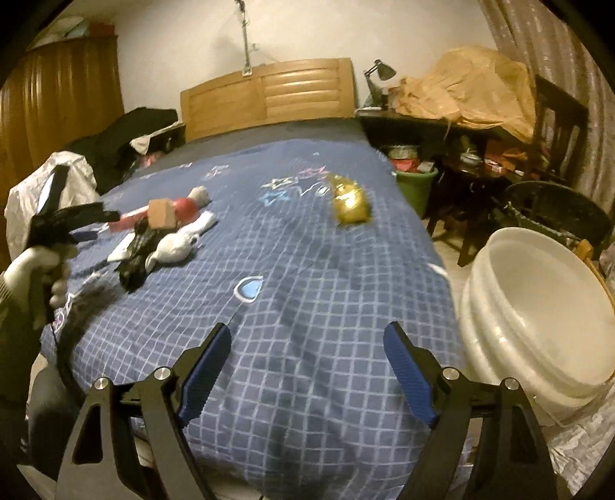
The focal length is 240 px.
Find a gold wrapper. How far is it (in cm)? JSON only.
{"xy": [351, 200], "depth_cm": 30.4}
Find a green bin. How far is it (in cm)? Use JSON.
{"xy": [417, 185], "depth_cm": 108.7}
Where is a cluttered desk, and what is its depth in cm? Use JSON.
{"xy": [474, 96], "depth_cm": 84.8}
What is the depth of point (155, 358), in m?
0.179
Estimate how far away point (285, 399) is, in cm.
14.7
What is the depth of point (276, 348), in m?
0.178
